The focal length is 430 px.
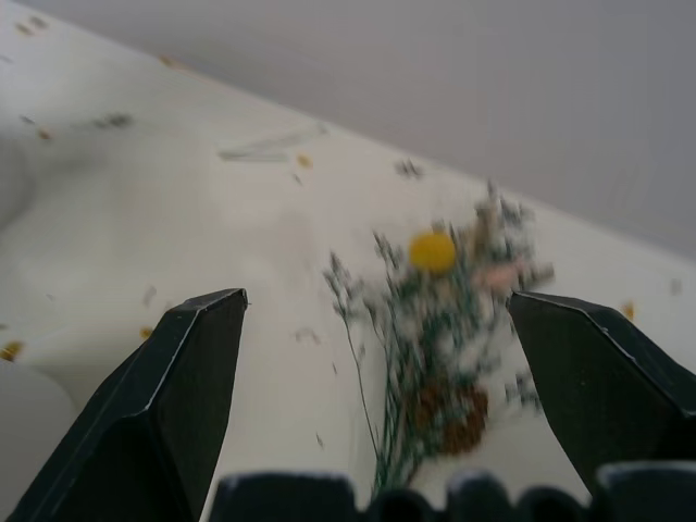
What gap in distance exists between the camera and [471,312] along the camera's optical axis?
0.816 feet

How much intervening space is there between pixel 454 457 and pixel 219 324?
0.546 feet

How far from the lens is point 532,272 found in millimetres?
273

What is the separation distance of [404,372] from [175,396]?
0.581 ft

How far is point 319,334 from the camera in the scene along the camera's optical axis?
239 mm

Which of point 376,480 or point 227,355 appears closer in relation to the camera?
point 227,355

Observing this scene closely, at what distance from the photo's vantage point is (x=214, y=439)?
0.252ft

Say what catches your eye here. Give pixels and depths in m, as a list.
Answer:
- sprig [440, 327]: 0.241 m

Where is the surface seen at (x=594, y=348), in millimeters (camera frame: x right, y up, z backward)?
(42, -15, -73)

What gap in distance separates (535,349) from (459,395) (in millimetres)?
140

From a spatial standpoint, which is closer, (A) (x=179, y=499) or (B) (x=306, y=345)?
(A) (x=179, y=499)

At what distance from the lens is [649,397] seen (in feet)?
0.20

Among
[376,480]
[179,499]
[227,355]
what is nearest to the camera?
[179,499]

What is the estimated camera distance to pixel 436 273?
261 millimetres

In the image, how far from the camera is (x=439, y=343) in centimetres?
23.7

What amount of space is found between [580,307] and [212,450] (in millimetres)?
71

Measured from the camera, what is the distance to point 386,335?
0.24m

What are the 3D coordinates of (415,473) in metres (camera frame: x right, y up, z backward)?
(0.034, -0.100, -0.201)
